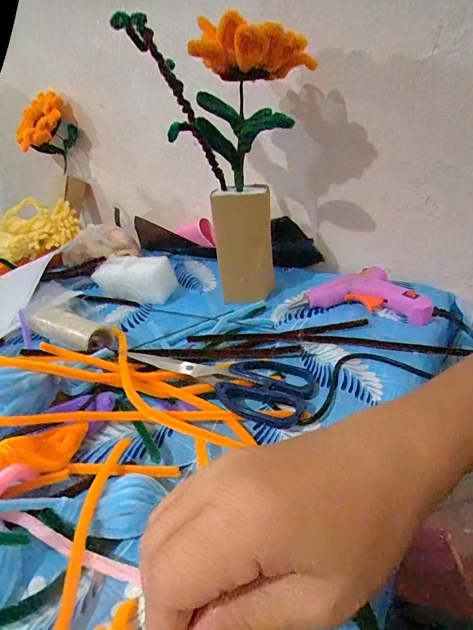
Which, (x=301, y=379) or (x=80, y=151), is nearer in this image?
(x=301, y=379)

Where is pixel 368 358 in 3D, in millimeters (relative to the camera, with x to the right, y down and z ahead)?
(119, 39, 341)

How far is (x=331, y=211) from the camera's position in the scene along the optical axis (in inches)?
19.85

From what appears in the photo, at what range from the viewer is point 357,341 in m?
0.366

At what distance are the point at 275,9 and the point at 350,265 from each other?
0.347m

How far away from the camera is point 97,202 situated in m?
0.801

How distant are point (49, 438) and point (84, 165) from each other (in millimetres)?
644

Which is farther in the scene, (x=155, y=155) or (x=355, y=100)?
(x=155, y=155)

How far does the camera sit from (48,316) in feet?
1.448

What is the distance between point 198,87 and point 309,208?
206mm

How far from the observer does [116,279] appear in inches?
20.06

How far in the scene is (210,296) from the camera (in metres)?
0.496

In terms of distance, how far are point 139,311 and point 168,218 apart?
0.946 feet

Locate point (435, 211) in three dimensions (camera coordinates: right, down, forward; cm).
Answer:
(23.3, -12.0, 43.8)

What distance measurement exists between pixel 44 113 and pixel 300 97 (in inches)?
19.16

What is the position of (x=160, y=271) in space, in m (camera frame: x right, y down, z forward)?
(-0.100, -0.057, 0.495)

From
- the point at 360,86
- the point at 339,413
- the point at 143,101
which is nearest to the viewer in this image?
the point at 339,413

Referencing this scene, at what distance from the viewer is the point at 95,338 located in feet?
1.292

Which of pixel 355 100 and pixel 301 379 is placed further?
pixel 355 100

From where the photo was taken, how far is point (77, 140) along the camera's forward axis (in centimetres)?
74.4

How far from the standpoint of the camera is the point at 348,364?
1.105 feet

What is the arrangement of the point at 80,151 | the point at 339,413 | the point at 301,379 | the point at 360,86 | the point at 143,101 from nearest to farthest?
1. the point at 339,413
2. the point at 301,379
3. the point at 360,86
4. the point at 143,101
5. the point at 80,151

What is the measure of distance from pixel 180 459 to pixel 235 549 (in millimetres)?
167
